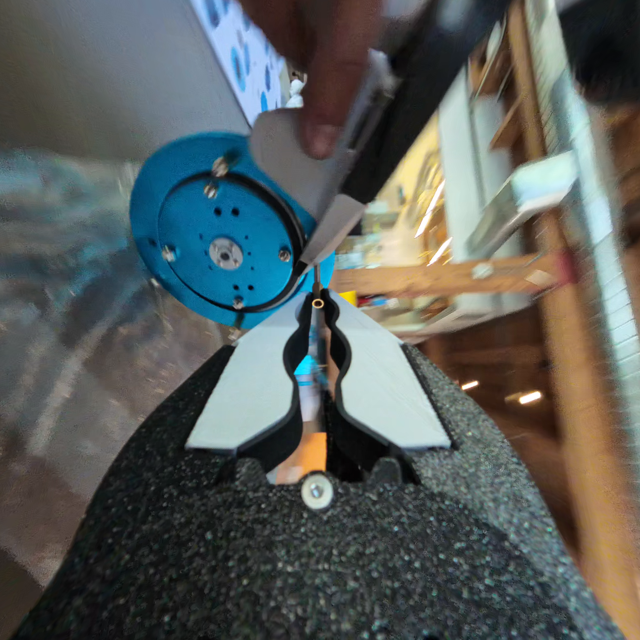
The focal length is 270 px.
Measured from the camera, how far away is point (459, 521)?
4.7cm

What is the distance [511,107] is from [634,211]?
2.884 m

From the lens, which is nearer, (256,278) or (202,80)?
(256,278)

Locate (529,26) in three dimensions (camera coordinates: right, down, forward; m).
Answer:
(2.216, -3.096, 2.835)

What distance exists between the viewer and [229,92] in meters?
0.301

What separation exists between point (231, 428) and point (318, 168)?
109mm

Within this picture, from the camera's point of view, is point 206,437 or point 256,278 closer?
point 206,437

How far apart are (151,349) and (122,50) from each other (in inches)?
7.14

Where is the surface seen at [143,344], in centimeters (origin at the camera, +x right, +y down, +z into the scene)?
(-11.0, 1.5, 16.7)

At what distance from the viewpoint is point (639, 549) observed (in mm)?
2064

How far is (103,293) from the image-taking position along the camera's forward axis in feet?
0.468

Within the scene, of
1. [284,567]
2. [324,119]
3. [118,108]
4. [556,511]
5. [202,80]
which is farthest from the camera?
[556,511]

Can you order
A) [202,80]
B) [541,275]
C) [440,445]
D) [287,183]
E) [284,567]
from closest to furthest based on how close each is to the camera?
1. [284,567]
2. [440,445]
3. [287,183]
4. [202,80]
5. [541,275]

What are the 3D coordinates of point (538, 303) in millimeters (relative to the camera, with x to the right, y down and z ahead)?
(3116, -235, 3829)

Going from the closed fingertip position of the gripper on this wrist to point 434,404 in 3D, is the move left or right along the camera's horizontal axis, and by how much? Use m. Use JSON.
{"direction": "right", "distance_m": 0.032}

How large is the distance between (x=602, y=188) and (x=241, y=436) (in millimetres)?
3394

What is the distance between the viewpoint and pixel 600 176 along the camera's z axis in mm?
2238

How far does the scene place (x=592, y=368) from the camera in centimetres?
243.1

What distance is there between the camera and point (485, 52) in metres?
4.240

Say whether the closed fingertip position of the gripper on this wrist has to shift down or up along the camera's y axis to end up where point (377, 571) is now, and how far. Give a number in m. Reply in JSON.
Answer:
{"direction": "down", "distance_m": 0.054}

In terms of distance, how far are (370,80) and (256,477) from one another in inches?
5.11

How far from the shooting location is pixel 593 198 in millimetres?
2237

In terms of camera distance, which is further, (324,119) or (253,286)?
(253,286)

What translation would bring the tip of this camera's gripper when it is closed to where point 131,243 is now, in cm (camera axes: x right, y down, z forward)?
(-11.3, -3.1, 0.9)

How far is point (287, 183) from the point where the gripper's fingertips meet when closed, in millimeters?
57

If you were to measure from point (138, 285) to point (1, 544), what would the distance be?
4.86 inches

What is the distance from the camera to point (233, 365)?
0.284 ft
